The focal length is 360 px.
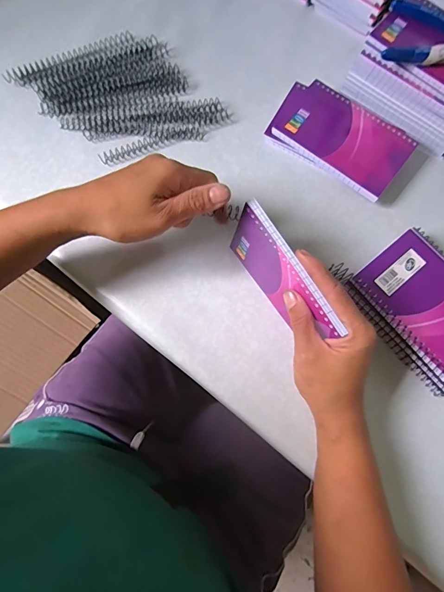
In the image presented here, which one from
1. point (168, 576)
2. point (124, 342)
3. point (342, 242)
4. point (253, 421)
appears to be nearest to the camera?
point (168, 576)

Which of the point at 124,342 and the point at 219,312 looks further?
the point at 124,342

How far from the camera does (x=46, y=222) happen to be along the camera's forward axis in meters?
0.26

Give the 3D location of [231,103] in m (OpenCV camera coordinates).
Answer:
(0.011, -0.218, 0.408)

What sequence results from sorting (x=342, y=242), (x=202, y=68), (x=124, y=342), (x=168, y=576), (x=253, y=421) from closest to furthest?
(x=168, y=576) < (x=253, y=421) < (x=342, y=242) < (x=202, y=68) < (x=124, y=342)

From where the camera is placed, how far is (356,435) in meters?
0.28

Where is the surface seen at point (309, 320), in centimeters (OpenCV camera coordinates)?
(6.9, 2.0, 28.5)

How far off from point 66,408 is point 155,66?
41.2cm

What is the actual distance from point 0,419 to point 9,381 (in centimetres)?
5.2

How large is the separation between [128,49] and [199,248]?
0.26 metres

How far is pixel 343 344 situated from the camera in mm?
270

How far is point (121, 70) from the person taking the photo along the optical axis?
0.41 metres

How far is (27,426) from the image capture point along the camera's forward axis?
421mm

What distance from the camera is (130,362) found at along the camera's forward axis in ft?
1.55

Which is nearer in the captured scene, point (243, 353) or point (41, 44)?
point (243, 353)

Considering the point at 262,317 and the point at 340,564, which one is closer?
the point at 340,564

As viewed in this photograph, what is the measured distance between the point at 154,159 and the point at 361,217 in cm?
22.2

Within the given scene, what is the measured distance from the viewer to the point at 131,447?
1.297 ft

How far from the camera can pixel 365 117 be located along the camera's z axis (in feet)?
1.25

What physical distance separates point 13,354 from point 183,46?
452 mm

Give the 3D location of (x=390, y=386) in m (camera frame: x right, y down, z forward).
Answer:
(0.156, 0.084, 0.335)

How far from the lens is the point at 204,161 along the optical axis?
0.39 m

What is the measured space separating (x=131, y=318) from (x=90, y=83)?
0.27 m
